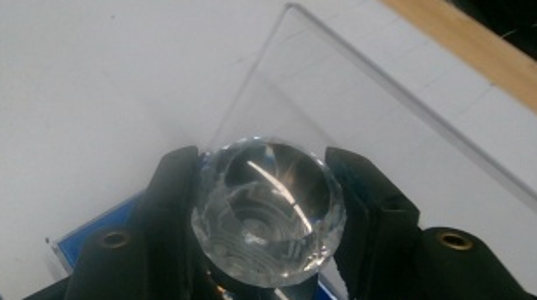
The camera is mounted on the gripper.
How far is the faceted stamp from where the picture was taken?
~3.4in
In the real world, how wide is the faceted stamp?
~1.3in
